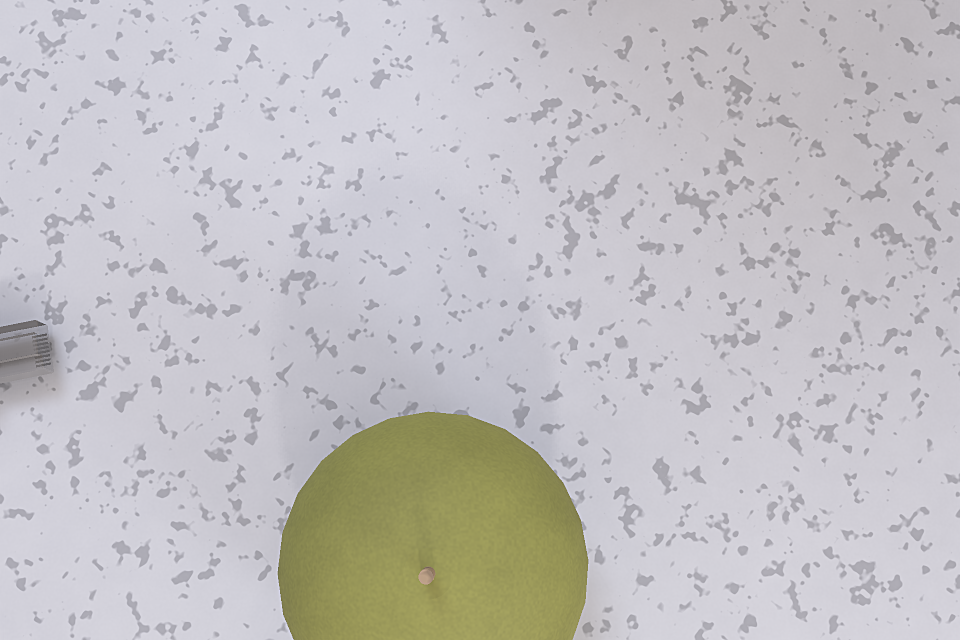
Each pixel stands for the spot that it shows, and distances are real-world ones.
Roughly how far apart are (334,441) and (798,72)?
14.5cm

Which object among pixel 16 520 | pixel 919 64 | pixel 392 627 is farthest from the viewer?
pixel 919 64

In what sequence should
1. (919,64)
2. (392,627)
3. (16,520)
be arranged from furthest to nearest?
(919,64), (16,520), (392,627)

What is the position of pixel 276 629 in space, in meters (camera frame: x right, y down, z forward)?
(-0.046, 0.070, 0.248)

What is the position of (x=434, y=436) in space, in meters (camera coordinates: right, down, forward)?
(-0.009, 0.022, 0.209)

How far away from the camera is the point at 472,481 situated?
7.95 inches

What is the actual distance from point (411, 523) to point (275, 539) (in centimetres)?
6.6

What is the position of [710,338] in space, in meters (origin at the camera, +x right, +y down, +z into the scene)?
(0.055, 0.004, 0.261)

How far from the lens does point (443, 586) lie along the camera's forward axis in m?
0.194

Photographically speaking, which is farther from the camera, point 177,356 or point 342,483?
point 177,356

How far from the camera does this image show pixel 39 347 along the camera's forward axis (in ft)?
0.815

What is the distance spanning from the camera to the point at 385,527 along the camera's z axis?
0.648 ft

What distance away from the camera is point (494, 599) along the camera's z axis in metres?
0.196

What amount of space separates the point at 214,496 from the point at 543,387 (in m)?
0.080

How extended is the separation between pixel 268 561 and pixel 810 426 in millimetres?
130

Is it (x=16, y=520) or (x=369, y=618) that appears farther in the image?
(x=16, y=520)

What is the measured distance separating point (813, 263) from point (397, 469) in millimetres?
121

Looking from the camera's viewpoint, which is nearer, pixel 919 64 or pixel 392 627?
pixel 392 627

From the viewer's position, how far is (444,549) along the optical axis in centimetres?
19.6

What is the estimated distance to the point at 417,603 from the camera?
19.4 cm

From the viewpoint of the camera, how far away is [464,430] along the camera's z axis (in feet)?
0.698

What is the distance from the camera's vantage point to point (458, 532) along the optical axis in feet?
0.646

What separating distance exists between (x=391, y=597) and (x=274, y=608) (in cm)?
6.5
